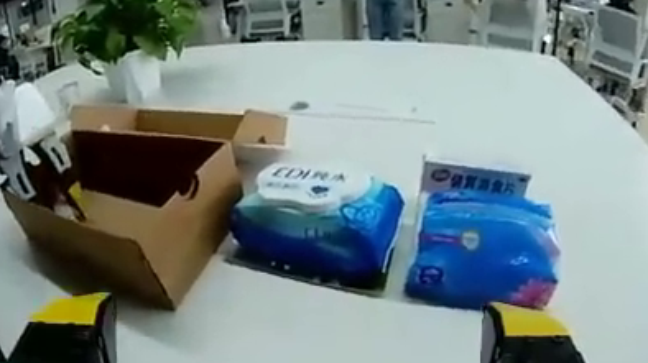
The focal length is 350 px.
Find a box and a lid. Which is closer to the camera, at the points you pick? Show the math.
Box: pixel (160, 184), depth ≈ 40.9 cm
Lid: pixel (306, 188), depth ≈ 30.4 cm
Depths: 30.4 < 40.9
Closer: lid
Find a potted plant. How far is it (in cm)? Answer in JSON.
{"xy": [127, 25], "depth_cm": 69.6}
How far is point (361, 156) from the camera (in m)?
0.47
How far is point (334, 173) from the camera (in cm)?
32.1
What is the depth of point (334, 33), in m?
3.20
